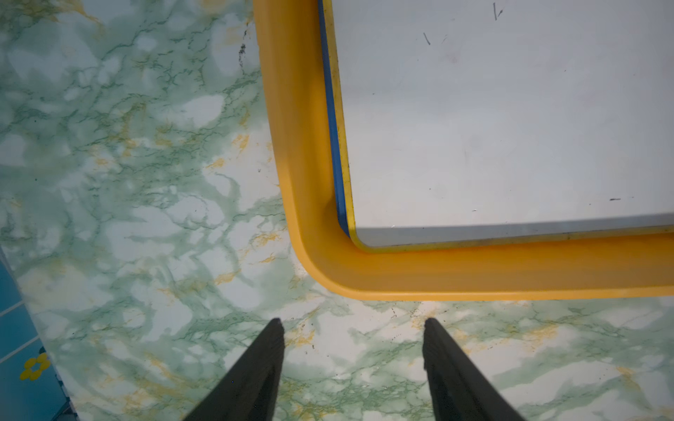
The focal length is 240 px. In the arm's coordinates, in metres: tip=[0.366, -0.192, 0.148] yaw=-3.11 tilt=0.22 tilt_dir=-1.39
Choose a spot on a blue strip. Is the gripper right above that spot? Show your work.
Blue strip: at (321, 18)
Going straight down, the gripper lands at: (352, 227)
Offset right in the image ≈ -0.022 m
Offset up in the image ≈ 0.148 m
Image right, in the arm's axes = (cos(yaw), sin(yaw)) = (cos(-3.11), sin(-3.11)) = (-1.000, -0.032)
Image up, in the arm's axes = (-sin(yaw), cos(yaw)) = (0.032, -1.000)
Move = offset right × image right + offset up × image up = -0.022 × (-1.000, -0.032) + 0.148 × (0.032, -1.000) = (0.027, -0.147) m
Target = tip + move = (0.366, -0.192) + (0.027, -0.147) = (0.393, -0.339) m
Length of the move = √(0.027² + (-0.147)²) = 0.149 m
Lined up (within 0.02 m)? 0.149 ≥ 0.02, so no
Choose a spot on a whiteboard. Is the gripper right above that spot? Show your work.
Whiteboard: at (509, 104)
Going straight down, the gripper lands at: (352, 227)
Offset right in the image ≈ 0.113 m
Offset up in the image ≈ 0.090 m
Image right, in the arm's axes = (cos(yaw), sin(yaw)) = (cos(-3.11), sin(-3.11)) = (-1.000, -0.032)
Image up, in the arm's axes = (-sin(yaw), cos(yaw)) = (0.032, -1.000)
Move = offset right × image right + offset up × image up = 0.113 × (-1.000, -0.032) + 0.090 × (0.032, -1.000) = (-0.110, -0.094) m
Target = tip + move = (0.366, -0.192) + (-0.110, -0.094) = (0.256, -0.286) m
Length of the move = √((-0.110)² + (-0.094)²) = 0.145 m
Lined up (within 0.02 m)? 0.145 ≥ 0.02, so no
